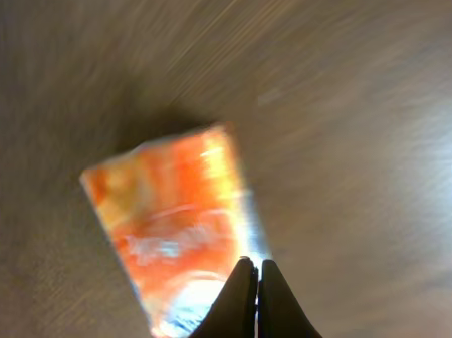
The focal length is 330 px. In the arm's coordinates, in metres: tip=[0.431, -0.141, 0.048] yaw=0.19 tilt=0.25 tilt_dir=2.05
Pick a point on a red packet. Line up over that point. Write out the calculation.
Red packet: pixel (205, 232)
Going straight down, the gripper lands at: (263, 213)
Error right in the picture ≈ -0.023 m
Error up in the picture ≈ -0.002 m
Picture right, in the arm's axes = (cos(yaw), sin(yaw)) = (cos(0.19), sin(0.19)) = (0.982, 0.189)
Picture up, in the arm's axes = (-sin(yaw), cos(yaw)) = (-0.189, 0.982)
Move = error right × picture right + error up × picture up = -0.023 × (0.982, 0.189) + (-0.002) × (-0.189, 0.982) = (-0.022, -0.006) m
Goal = tip + move = (0.431, -0.141) + (-0.022, -0.006) = (0.409, -0.147) m
Length of the move = √((-0.022)² + (-0.006)²) = 0.023 m
Lined up already (within 0.02 m)? 0.023 ≥ 0.02, so no
